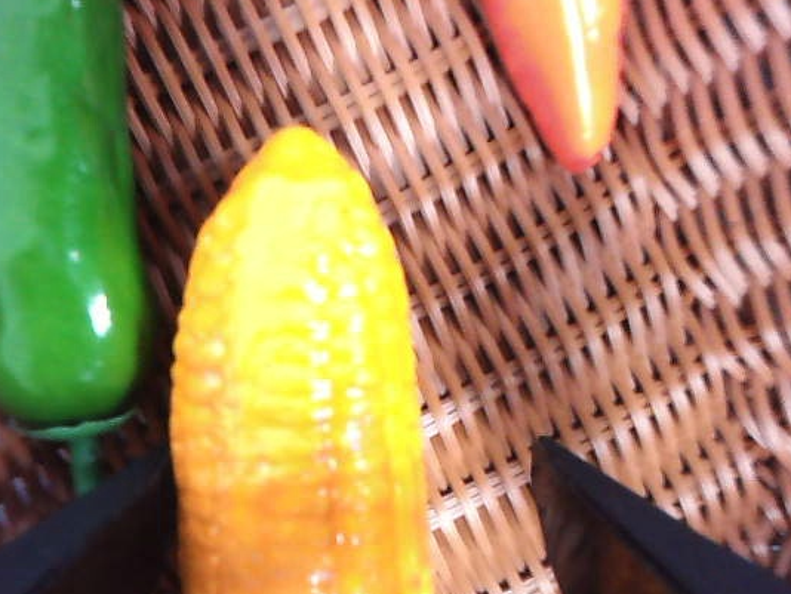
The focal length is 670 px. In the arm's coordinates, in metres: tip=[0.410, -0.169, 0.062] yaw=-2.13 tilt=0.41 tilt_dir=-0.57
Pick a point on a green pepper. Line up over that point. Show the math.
Green pepper: pixel (43, 193)
Where the gripper would land: (363, 458)
Error right in the image ≈ -0.053 m
Error up in the image ≈ 0.047 m
Image right, in the arm's axes = (cos(yaw), sin(yaw)) = (cos(-2.13), sin(-2.13)) = (-0.531, -0.848)
Image up, in the arm's axes = (-sin(yaw), cos(yaw)) = (0.848, -0.531)
Move = error right × image right + error up × image up = -0.053 × (-0.531, -0.848) + 0.047 × (0.848, -0.531) = (0.068, 0.020) m
Goal = tip + move = (0.410, -0.169) + (0.068, 0.020) = (0.478, -0.149) m
Length of the move = √(0.068² + 0.020²) = 0.071 m
Lined up to begin with (within 0.02 m)? 0.071 ≥ 0.02, so no
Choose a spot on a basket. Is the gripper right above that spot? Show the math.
Basket: pixel (539, 311)
Where the gripper would land: (363, 458)
Error right in the image ≈ 0.039 m
Error up in the image ≈ 0.027 m
Image right, in the arm's axes = (cos(yaw), sin(yaw)) = (cos(-2.13), sin(-2.13)) = (-0.531, -0.848)
Image up, in the arm's axes = (-sin(yaw), cos(yaw)) = (0.848, -0.531)
Move = error right × image right + error up × image up = 0.039 × (-0.531, -0.848) + 0.027 × (0.848, -0.531) = (0.002, -0.047) m
Goal = tip + move = (0.410, -0.169) + (0.002, -0.047) = (0.412, -0.216) m
Length of the move = √(0.002² + (-0.047)²) = 0.047 m
Lined up (within 0.02 m)? 0.047 ≥ 0.02, so no
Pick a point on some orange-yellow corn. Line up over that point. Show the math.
Orange-yellow corn: pixel (302, 430)
Where the gripper would land: (363, 458)
Error right in the image ≈ -0.009 m
Error up in the image ≈ 0.010 m
Image right, in the arm's axes = (cos(yaw), sin(yaw)) = (cos(-2.13), sin(-2.13)) = (-0.531, -0.848)
Image up, in the arm's axes = (-sin(yaw), cos(yaw)) = (0.848, -0.531)
Move = error right × image right + error up × image up = -0.009 × (-0.531, -0.848) + 0.010 × (0.848, -0.531) = (0.013, 0.002) m
Goal = tip + move = (0.410, -0.169) + (0.013, 0.002) = (0.423, -0.167) m
Length of the move = √(0.013² + 0.002²) = 0.013 m
Lined up to begin with (within 0.02 m)? 0.013 < 0.02, so yes
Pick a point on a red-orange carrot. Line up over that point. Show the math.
Red-orange carrot: pixel (557, 30)
Where the gripper would land: (363, 458)
Error right in the image ≈ 0.037 m
Error up in the image ≈ 0.079 m
Image right, in the arm's axes = (cos(yaw), sin(yaw)) = (cos(-2.13), sin(-2.13)) = (-0.531, -0.848)
Image up, in the arm's axes = (-sin(yaw), cos(yaw)) = (0.848, -0.531)
Move = error right × image right + error up × image up = 0.037 × (-0.531, -0.848) + 0.079 × (0.848, -0.531) = (0.047, -0.073) m
Goal = tip + move = (0.410, -0.169) + (0.047, -0.073) = (0.457, -0.242) m
Length of the move = √(0.047² + (-0.073)²) = 0.087 m
Lined up to begin with (within 0.02 m)? 0.087 ≥ 0.02, so no
